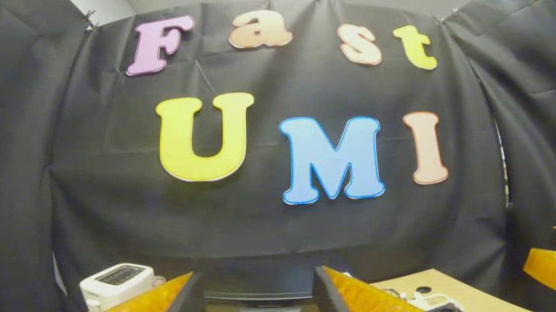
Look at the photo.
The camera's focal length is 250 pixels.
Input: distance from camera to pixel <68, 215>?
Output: Relative to the camera, pixel <68, 215> sits at a depth of 66.5 centimeters.
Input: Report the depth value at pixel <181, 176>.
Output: Pixel <181, 176> lies at roughly 77.2 centimeters from the camera.
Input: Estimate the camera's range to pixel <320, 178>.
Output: From the viewpoint of this photo, pixel <320, 178> is 82.4 centimeters away.
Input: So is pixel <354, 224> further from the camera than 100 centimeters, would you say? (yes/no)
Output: No
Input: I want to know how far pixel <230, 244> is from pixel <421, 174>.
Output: In the real scene, pixel <230, 244> and pixel <421, 174> are separated by 77.9 centimeters, point to point.
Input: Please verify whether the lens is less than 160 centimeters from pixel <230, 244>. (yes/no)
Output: Yes
